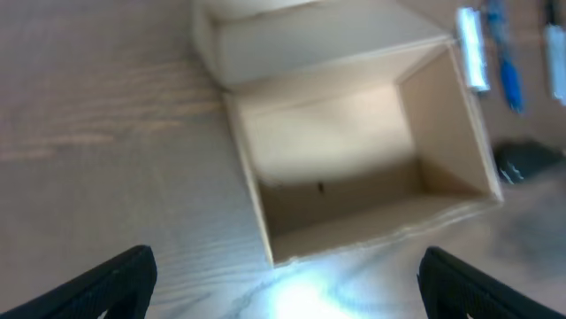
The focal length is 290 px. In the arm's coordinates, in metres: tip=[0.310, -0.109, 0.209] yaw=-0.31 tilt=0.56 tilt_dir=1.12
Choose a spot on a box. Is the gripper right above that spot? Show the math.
Box: at (355, 113)
Where the gripper would land: (264, 209)
Error right in the image: about 0.100 m
Error up in the image: about 0.108 m
Image right, in the arm's axes = (cos(yaw), sin(yaw)) = (cos(-0.31), sin(-0.31)) = (0.952, -0.305)
Image up, in the arm's axes = (-sin(yaw), cos(yaw)) = (0.305, 0.952)
Move = error right * image right + error up * image up = 0.100 * (0.952, -0.305) + 0.108 * (0.305, 0.952) = (0.128, 0.072) m
Target = tip + move = (0.310, -0.109) + (0.128, 0.072) = (0.438, -0.037) m
Distance to move = sqrt(0.128^2 + 0.072^2) = 0.147 m
Lined up (within 0.02 m)? 0.147 >= 0.02, so no
